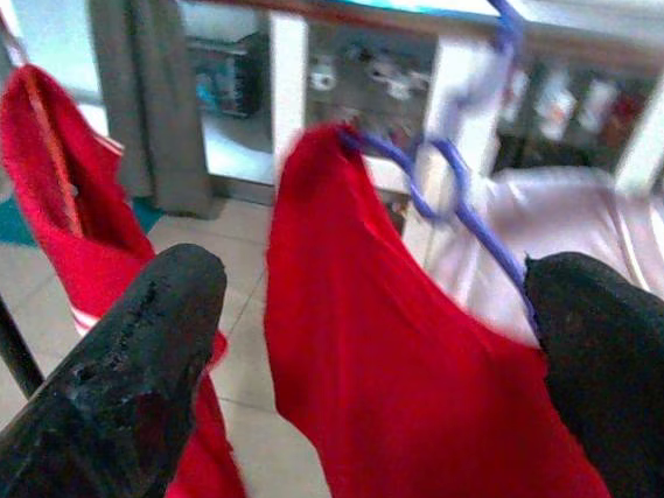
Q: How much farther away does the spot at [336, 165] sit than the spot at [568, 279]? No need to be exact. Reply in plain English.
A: 16 cm, approximately.
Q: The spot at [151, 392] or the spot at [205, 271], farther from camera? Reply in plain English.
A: The spot at [205, 271] is further.
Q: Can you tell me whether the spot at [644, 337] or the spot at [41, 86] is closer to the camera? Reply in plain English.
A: Pretty sure it's the spot at [644, 337].
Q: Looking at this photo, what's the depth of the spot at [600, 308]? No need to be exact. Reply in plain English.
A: That's 8 cm.
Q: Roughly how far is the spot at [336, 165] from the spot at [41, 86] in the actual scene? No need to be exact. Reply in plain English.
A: Looks like 20 cm.
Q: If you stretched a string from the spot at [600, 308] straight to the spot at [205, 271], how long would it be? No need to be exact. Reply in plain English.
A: approx 7 cm
